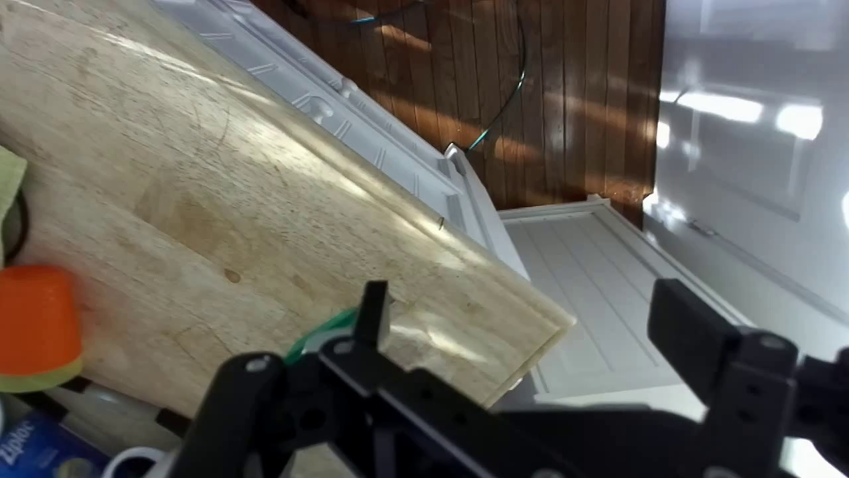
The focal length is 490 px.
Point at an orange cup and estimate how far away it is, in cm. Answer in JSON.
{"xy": [36, 322], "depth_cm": 44.3}
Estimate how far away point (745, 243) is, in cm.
101.2
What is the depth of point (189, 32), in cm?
41.6
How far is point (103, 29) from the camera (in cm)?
40.2
